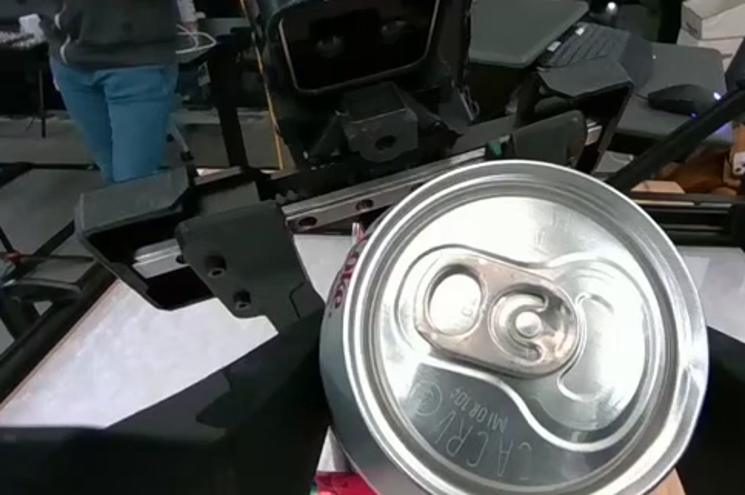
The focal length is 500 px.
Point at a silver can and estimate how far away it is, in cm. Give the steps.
Position in the image: (513, 342)
Edge pixels: (322, 337), (705, 337)
Span in pixels = 705 - 322 = 383 px
Physical span ≈ 6.4 cm
Depth = focal length * physical span / span in pixels = 500 * 6.4 / 383 = 8.4 cm
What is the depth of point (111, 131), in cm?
149.1
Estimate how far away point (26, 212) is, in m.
2.218
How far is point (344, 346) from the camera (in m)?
0.078
